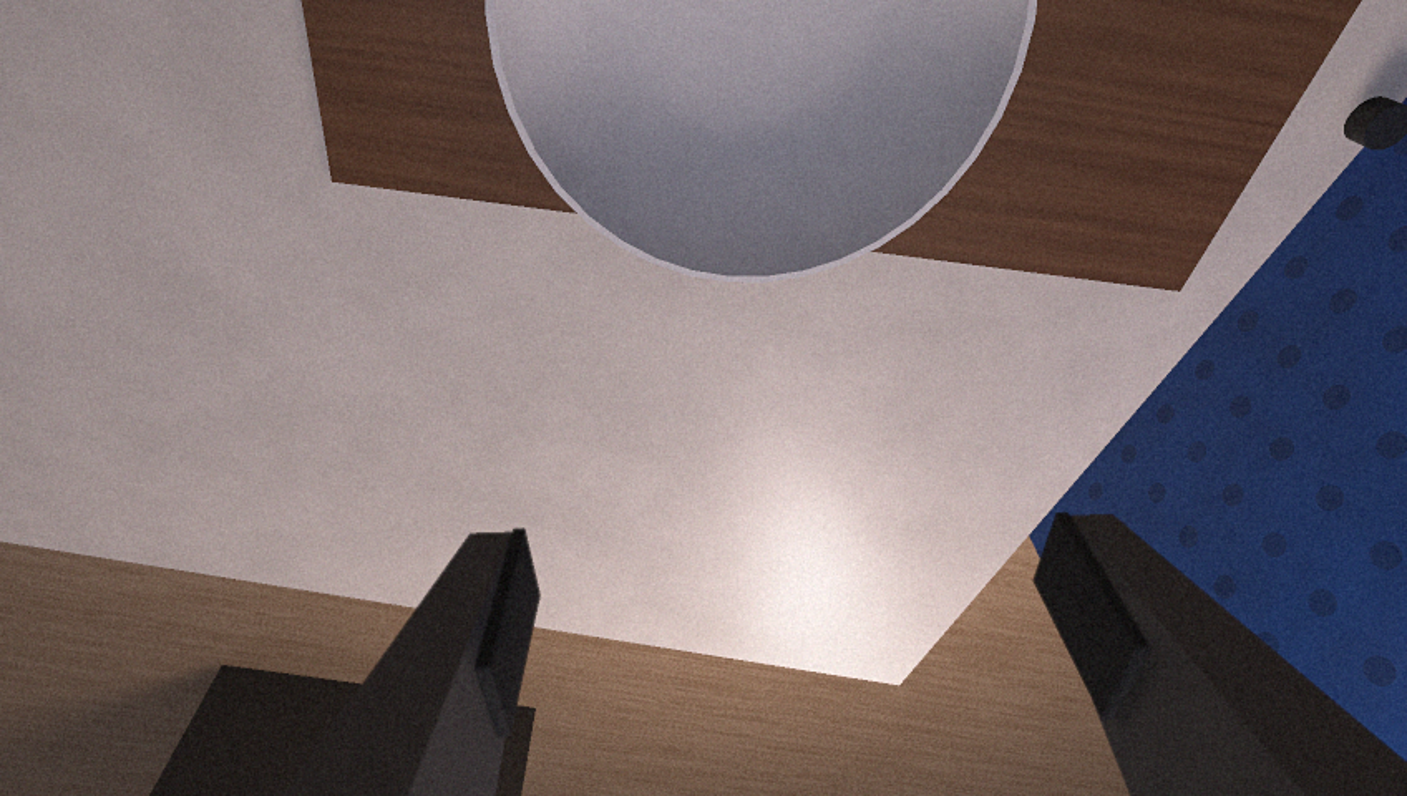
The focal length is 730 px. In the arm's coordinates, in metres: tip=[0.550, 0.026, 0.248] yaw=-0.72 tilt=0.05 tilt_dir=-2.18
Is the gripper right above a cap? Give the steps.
Cap: at (1377, 123)
Spot straight below the gripper: (715, 63)
Error right in the image: about 0.281 m
Error up in the image: about -0.032 m
Image right, in the arm's axes = (cos(yaw), sin(yaw)) = (cos(-0.72), sin(-0.72)) = (0.752, -0.659)
Image up, in the arm's axes = (-sin(yaw), cos(yaw)) = (0.659, 0.752)
Move = error right * image right + error up * image up = 0.281 * (0.752, -0.659) + (-0.032) * (0.659, 0.752) = (0.190, -0.209) m
Goal = tip + move = (0.550, 0.026) + (0.190, -0.209) = (0.740, -0.183) m
Distance to move = sqrt(0.190^2 + (-0.209)^2) = 0.282 m
Lined up (within 0.02 m)? 0.282 >= 0.02, so no
